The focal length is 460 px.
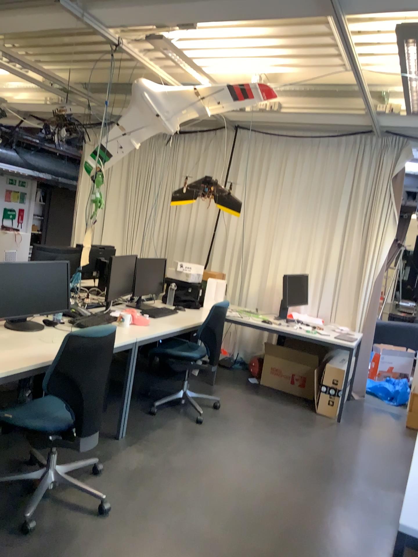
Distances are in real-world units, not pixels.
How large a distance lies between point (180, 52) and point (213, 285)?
2313 millimetres

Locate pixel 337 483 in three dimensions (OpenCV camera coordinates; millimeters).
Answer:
(857, 1387, 3119)

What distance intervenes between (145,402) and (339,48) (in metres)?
3.25

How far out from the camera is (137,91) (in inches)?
145

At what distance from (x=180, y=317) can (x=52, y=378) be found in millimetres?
1872

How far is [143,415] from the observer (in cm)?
373

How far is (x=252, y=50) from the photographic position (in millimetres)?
4277

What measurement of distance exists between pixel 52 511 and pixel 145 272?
258 centimetres

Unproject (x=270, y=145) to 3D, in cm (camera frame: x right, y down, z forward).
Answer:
(63, -138, 487)

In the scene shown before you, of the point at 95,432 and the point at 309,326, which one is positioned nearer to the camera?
the point at 95,432

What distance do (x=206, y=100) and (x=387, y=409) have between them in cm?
359

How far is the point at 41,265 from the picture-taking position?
10.2 ft

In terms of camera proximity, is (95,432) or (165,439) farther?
(165,439)

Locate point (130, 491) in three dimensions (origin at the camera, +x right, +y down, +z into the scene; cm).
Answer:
(-45, 122, 264)

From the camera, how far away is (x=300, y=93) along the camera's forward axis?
4.52m

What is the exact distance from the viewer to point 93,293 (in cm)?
427

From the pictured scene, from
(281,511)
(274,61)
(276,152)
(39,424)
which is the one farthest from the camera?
(276,152)

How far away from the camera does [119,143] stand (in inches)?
170

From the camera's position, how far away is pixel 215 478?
2939 mm

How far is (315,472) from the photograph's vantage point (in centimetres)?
323

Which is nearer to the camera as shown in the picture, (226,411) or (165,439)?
(165,439)

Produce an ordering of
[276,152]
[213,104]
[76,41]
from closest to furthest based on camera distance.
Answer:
[76,41] < [213,104] < [276,152]

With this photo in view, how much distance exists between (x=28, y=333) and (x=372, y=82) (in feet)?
11.8
